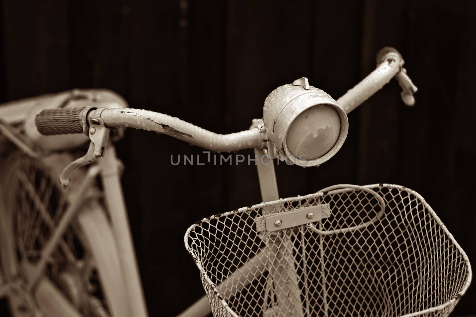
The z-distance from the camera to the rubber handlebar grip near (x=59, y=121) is 89.0 cm.
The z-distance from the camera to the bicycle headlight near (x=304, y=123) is 76.5 cm.
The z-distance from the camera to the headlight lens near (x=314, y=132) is 76.9 cm.
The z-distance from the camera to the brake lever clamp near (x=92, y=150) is 84.4 cm.
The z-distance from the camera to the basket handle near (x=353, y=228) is 88.1 cm.
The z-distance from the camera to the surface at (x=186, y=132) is 82.3 cm.
